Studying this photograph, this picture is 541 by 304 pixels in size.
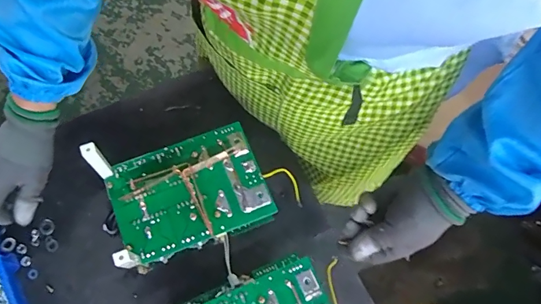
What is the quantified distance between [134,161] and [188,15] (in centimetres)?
116.9

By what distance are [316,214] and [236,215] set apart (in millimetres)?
184

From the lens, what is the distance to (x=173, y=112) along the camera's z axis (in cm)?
58.8

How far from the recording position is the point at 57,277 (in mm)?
489

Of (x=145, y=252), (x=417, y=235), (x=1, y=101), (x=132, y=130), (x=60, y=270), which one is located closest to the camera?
(x=145, y=252)

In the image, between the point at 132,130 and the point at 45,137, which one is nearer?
the point at 45,137

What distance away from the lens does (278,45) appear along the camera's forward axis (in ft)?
0.988

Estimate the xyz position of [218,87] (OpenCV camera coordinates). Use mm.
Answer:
(-84, -101, 610)

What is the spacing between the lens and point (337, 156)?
0.545 m

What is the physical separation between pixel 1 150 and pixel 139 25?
44.12 inches

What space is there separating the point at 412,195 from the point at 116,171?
31.8cm

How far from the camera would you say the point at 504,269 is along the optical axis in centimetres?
138.9

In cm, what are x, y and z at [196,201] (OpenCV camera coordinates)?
(-8.1, 5.3, 42.3)

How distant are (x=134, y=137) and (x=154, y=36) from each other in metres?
0.970

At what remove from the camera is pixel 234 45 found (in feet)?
1.363

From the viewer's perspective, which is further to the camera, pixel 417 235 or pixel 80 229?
pixel 80 229

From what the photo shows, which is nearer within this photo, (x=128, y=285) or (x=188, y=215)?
(x=188, y=215)

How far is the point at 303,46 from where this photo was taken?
0.272m

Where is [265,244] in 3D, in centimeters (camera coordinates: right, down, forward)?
(-1.1, 12.8, 56.0)

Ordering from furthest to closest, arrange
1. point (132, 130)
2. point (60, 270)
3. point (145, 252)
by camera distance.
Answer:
point (132, 130) → point (60, 270) → point (145, 252)

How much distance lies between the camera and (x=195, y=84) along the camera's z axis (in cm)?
61.5

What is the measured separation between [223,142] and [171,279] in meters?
0.207

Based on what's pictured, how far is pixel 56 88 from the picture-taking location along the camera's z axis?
380 mm
